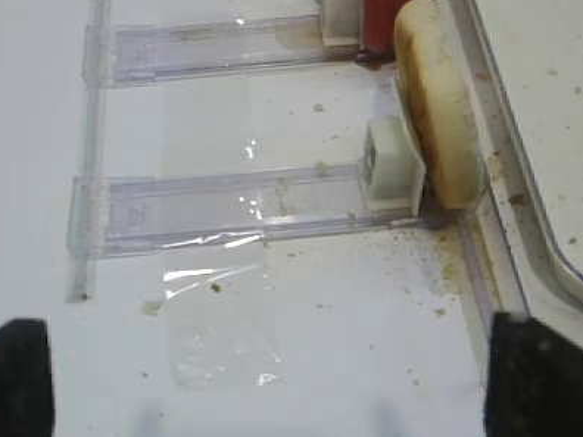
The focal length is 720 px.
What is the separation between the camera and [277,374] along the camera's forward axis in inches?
11.22

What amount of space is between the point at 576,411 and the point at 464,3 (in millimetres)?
335

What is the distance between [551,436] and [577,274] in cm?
20.5

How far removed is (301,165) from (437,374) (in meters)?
0.114

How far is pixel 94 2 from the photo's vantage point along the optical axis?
0.402m

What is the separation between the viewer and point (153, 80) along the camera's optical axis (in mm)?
369

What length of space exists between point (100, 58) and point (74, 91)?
0.026 metres

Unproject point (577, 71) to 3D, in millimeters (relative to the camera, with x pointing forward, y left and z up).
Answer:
(364, -142, 73)

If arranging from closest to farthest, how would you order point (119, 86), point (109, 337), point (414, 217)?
point (109, 337) → point (414, 217) → point (119, 86)

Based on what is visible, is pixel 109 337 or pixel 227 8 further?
pixel 227 8

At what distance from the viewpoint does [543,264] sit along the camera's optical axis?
12.17 inches

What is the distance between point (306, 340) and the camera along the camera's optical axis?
29.3 centimetres

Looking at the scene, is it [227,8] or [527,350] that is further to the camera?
[227,8]

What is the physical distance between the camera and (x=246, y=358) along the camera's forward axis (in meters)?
0.289

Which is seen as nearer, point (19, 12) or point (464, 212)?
point (464, 212)

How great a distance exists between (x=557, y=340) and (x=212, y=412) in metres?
0.192

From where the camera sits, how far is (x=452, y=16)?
1.272 feet

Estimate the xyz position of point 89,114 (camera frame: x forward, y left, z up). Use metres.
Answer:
(0.358, 0.102, 0.052)

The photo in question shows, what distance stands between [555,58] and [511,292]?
0.137m

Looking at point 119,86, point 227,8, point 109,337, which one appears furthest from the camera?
point 227,8

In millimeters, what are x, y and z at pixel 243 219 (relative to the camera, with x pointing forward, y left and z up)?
(323, 22, -1)

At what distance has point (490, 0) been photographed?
0.393 meters

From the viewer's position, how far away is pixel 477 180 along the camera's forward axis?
0.882ft
